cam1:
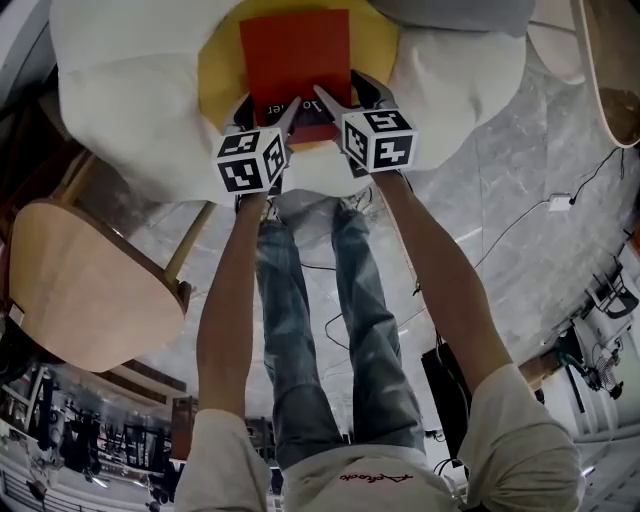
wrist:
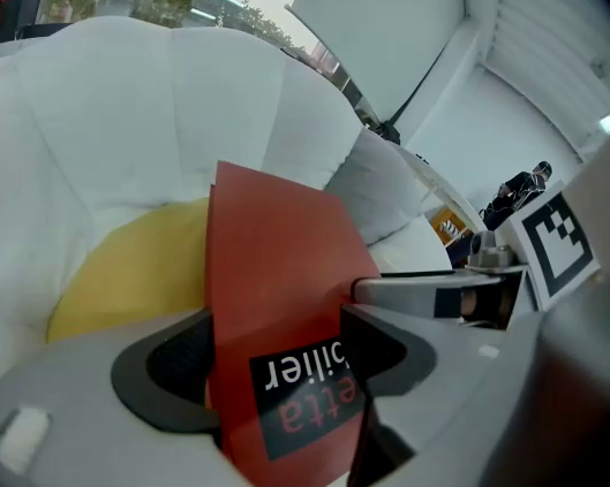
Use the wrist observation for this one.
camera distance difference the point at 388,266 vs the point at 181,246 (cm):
14.7
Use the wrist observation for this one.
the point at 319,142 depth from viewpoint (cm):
31.6
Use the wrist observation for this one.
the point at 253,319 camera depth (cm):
10.2
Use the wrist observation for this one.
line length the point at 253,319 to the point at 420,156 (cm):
315.3
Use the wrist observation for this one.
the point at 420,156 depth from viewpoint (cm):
227.3
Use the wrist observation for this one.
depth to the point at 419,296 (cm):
11.1
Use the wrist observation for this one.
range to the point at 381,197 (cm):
34.7
